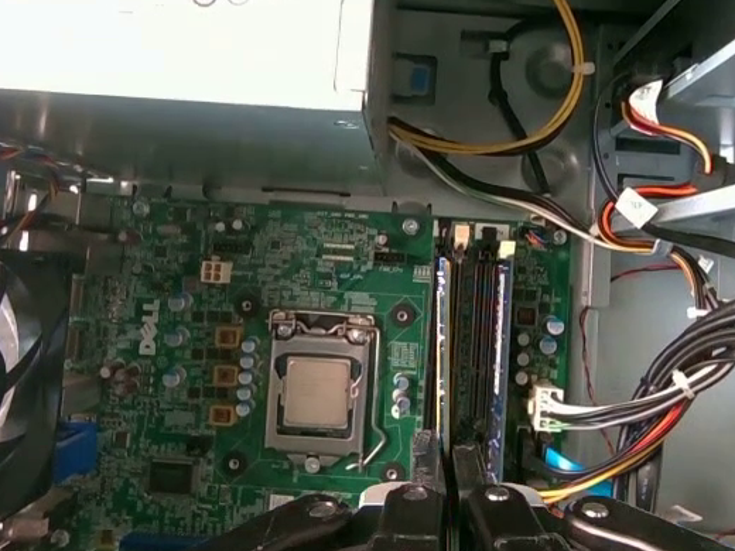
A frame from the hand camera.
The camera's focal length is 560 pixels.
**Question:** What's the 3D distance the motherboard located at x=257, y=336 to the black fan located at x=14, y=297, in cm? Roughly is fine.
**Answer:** Roughly 10 cm in a straight line.

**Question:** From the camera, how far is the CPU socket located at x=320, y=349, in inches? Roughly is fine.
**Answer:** Roughly 10 in.

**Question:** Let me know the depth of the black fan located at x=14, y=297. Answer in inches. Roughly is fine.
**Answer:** Close to 8 in.

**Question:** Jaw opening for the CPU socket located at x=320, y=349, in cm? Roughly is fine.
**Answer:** 5 cm or so.

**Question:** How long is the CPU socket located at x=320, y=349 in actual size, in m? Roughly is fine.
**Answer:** Estimated 0.07 m.

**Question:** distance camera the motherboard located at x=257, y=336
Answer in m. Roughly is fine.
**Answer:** About 0.27 m from the camera.

